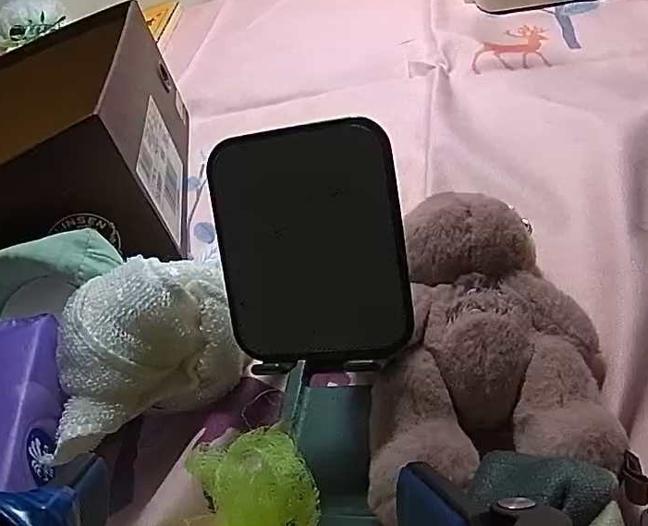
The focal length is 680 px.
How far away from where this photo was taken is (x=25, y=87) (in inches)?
20.33

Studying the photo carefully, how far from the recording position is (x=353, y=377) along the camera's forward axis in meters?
0.316

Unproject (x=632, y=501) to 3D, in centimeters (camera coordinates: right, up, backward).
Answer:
(11.1, -8.2, -21.7)

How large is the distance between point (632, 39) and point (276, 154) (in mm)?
346

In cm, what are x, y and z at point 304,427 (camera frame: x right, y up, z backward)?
(-0.8, -7.2, -29.6)

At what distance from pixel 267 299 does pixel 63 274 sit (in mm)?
131

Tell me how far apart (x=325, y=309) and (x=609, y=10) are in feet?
1.319

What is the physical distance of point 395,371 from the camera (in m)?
0.260

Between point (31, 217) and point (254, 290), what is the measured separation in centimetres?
17.0

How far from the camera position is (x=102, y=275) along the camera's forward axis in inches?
11.95

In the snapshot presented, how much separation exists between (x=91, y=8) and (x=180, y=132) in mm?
377

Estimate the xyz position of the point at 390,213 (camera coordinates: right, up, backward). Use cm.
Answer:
(2.3, 1.7, -24.0)

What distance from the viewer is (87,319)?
28.7 cm

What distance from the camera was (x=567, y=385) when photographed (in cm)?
24.4

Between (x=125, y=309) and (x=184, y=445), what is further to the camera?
(x=184, y=445)

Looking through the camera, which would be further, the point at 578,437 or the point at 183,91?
the point at 183,91

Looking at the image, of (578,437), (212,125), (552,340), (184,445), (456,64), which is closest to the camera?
(578,437)

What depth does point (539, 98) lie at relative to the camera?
1.414 ft

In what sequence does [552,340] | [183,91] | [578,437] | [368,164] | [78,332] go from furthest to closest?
[183,91]
[78,332]
[552,340]
[368,164]
[578,437]

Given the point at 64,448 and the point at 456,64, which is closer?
the point at 64,448

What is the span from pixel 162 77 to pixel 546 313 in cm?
34.9

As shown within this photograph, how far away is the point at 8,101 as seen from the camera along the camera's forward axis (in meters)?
0.520

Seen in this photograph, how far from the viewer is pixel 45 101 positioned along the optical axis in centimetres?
52.7
